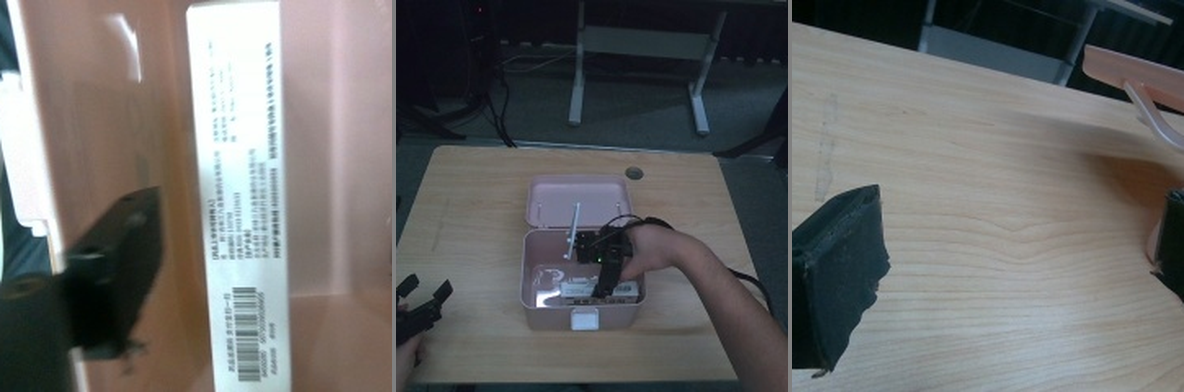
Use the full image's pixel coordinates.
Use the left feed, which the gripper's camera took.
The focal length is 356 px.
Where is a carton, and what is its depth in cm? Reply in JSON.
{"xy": [247, 187], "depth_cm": 11.6}
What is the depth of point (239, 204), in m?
0.117
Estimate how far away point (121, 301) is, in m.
0.070
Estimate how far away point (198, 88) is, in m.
0.111
